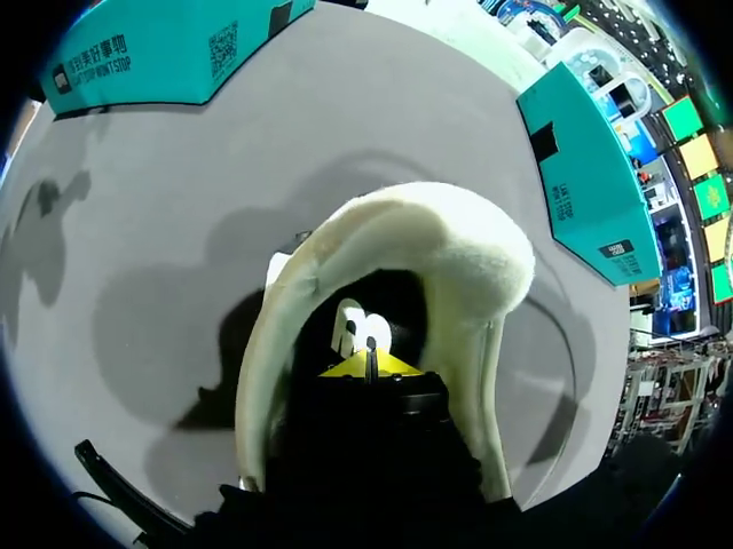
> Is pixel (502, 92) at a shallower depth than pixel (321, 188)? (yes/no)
no
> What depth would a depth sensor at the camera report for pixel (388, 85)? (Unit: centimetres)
It's roughly 20.6 centimetres from the lens.
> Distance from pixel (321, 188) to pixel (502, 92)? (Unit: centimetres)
~40.0 centimetres
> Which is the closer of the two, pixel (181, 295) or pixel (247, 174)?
It's pixel (181, 295).
